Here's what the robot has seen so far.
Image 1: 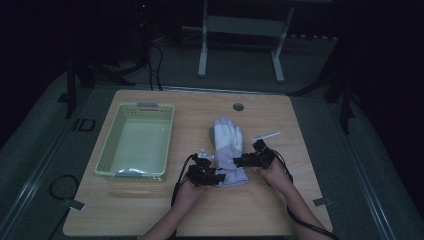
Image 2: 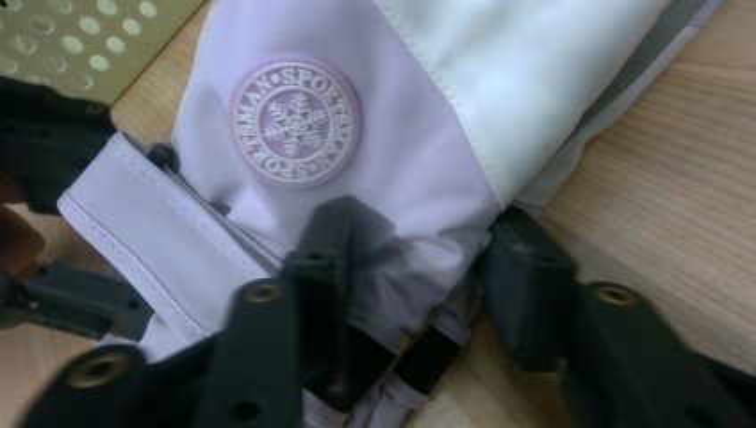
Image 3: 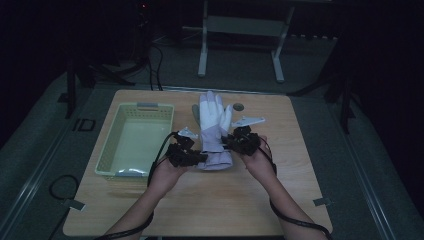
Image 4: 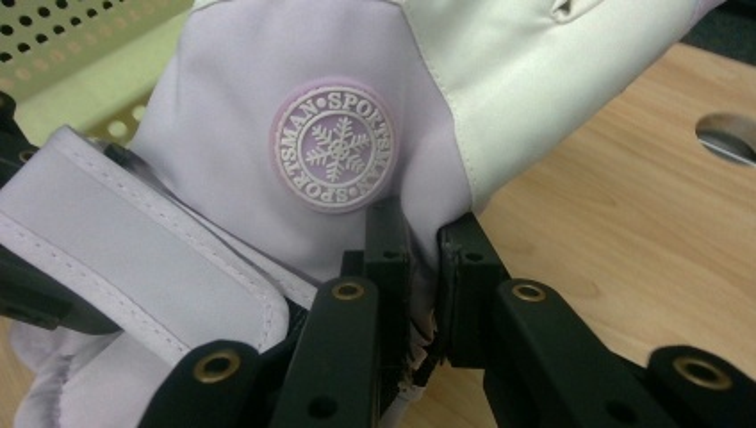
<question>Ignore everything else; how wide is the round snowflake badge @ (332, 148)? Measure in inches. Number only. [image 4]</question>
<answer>1.2</answer>
